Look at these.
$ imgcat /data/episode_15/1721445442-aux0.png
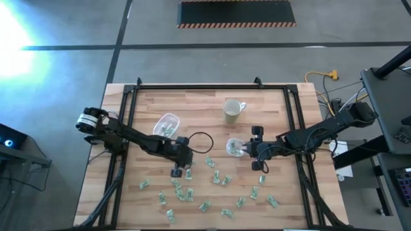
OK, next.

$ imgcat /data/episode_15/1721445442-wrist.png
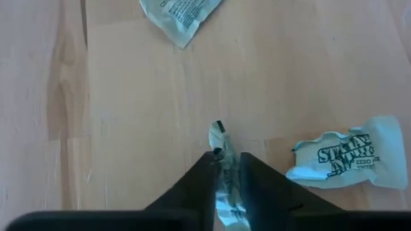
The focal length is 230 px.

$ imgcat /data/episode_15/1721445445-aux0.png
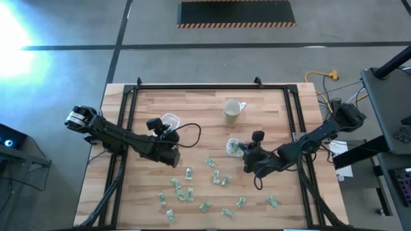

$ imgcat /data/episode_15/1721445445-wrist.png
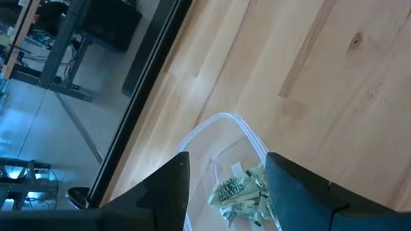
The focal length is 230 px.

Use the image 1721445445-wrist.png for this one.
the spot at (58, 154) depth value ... 291 cm
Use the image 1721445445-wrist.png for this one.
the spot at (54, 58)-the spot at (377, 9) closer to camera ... The spot at (377, 9)
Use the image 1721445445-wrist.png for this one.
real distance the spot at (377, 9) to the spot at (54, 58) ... 274 cm
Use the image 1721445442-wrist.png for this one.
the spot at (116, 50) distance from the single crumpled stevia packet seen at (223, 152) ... 8 cm
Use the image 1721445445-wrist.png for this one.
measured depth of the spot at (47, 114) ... 351 cm
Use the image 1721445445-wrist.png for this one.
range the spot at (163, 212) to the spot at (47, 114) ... 419 cm
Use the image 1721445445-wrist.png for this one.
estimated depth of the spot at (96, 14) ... 210 cm
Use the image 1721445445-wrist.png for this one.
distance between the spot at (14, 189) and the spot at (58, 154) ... 56 cm
